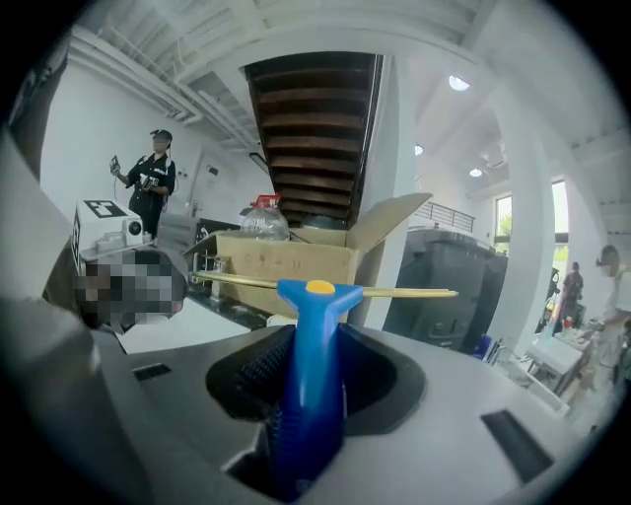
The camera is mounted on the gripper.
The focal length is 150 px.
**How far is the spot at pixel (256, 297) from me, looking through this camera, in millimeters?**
521 mm

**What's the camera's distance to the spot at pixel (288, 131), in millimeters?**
1532 mm

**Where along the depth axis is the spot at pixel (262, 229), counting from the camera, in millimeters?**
676 mm

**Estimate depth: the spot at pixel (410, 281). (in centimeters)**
75.2 cm

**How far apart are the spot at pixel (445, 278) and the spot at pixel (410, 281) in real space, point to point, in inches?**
7.4 in

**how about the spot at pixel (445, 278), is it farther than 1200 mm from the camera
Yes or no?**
No

